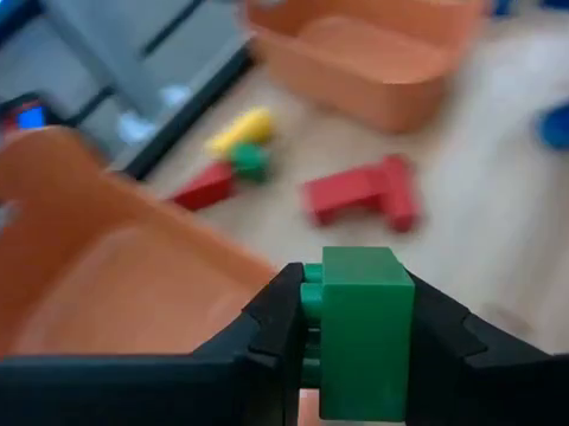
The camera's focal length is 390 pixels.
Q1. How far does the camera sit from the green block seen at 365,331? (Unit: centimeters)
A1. 8.1

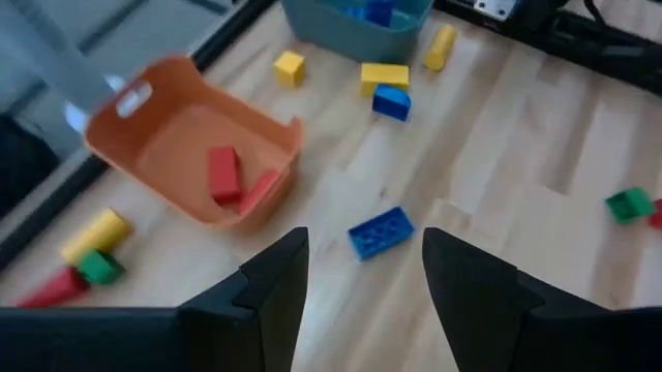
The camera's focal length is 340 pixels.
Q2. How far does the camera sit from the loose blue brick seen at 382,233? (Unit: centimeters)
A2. 35.7

